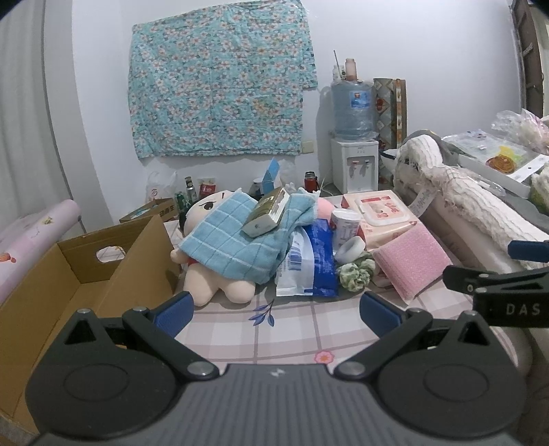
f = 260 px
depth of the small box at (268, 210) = 34.4 cm
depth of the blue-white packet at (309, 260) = 33.2 cm
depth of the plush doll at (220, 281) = 34.5 cm
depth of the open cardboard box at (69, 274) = 43.2 cm
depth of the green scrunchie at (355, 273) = 32.5 cm
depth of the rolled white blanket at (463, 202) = 31.6 cm
